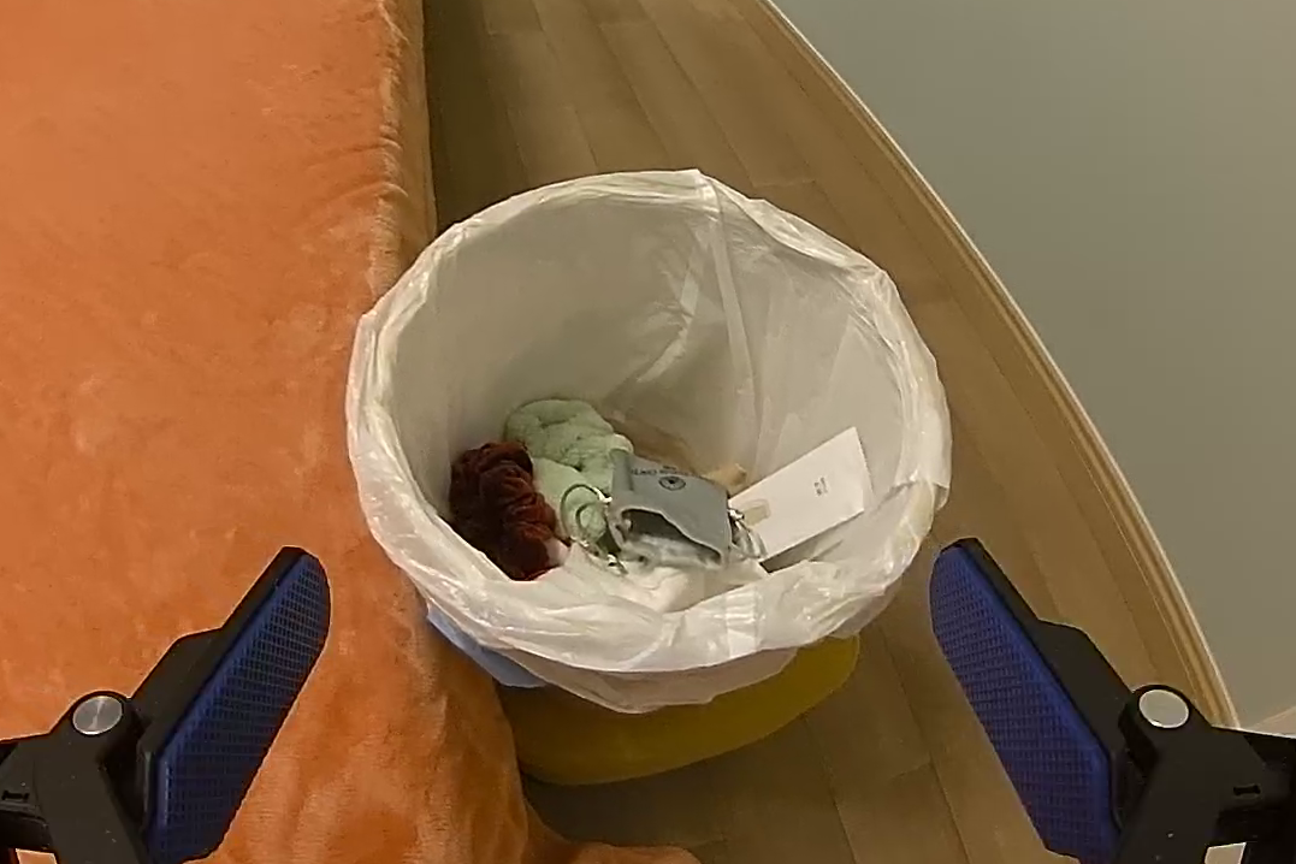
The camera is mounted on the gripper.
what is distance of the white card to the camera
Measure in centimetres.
About 37.7 centimetres
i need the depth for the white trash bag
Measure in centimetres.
About 43.3 centimetres
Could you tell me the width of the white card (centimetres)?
About 4.1 centimetres
